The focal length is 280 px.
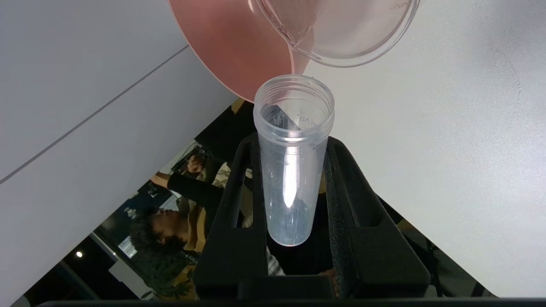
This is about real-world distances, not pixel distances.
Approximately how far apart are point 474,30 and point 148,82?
39.9 centimetres

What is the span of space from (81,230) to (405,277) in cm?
67.1

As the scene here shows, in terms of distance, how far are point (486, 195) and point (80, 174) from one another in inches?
21.29

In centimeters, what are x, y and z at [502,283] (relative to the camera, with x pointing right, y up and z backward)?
(29.9, -17.0, -35.1)

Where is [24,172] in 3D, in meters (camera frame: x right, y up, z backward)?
(-0.310, -0.027, -0.344)

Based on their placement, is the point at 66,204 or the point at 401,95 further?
the point at 66,204

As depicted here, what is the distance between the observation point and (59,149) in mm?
364

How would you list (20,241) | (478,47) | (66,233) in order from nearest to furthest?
(478,47)
(20,241)
(66,233)

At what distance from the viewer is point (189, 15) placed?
0.27m

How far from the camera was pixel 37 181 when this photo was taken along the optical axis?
14.65 inches

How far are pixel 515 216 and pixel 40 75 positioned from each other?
1.598 feet

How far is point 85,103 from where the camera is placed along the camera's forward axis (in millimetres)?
347

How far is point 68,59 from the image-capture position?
286mm

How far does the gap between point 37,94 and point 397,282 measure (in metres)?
0.37

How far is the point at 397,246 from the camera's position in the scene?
72 millimetres

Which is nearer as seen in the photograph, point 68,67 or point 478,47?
point 478,47

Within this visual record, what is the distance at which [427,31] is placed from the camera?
196mm

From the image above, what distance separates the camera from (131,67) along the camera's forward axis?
36.6 cm

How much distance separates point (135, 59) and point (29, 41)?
126 mm

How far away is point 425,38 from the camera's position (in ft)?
0.66

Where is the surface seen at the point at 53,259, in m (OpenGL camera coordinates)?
(-0.442, -0.221, -0.556)

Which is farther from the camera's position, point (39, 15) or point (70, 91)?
point (70, 91)

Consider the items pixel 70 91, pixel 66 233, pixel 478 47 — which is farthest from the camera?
pixel 66 233
